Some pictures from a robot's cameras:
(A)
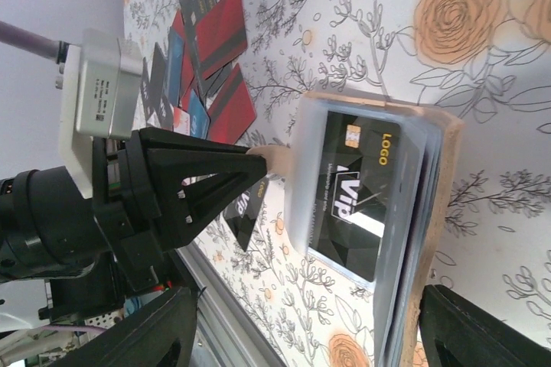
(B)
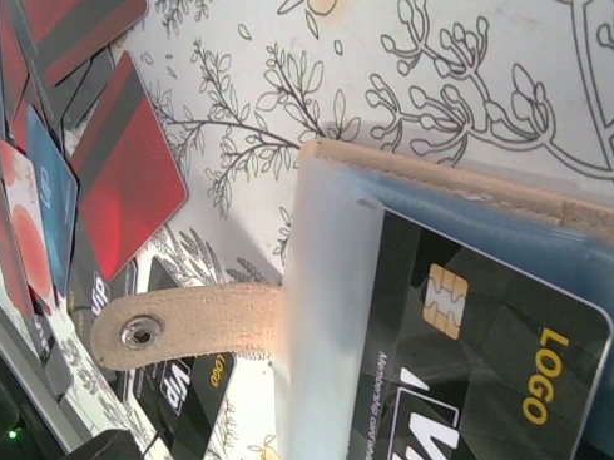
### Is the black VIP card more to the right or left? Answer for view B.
right

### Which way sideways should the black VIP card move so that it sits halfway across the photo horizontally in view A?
left

